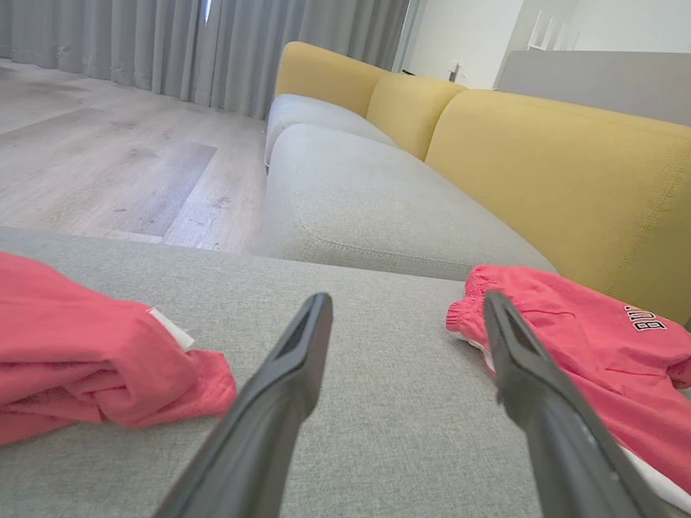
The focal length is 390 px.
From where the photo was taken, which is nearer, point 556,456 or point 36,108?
point 556,456

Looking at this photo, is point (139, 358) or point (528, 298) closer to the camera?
point (139, 358)

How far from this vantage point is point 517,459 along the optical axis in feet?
0.71

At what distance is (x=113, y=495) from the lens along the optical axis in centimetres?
16.5

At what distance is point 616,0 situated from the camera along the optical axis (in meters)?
1.44

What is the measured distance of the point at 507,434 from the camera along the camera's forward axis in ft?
0.76

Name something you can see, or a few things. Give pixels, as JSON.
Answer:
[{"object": "shorts", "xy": [610, 367]}]

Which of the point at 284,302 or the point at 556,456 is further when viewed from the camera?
the point at 284,302

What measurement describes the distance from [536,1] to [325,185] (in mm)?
1582

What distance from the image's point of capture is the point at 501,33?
5.764ft

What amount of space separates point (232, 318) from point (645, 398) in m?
0.32

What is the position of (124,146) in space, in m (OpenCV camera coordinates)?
(-0.951, -0.487, 1.838)

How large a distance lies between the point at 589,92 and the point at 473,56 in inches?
37.62

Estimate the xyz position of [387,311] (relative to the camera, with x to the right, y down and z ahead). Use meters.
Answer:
(0.037, 0.047, 0.344)

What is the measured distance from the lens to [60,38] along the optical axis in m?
3.06

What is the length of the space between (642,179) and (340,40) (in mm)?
3195

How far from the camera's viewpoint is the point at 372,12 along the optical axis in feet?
10.65

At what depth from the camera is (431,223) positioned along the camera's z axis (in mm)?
703
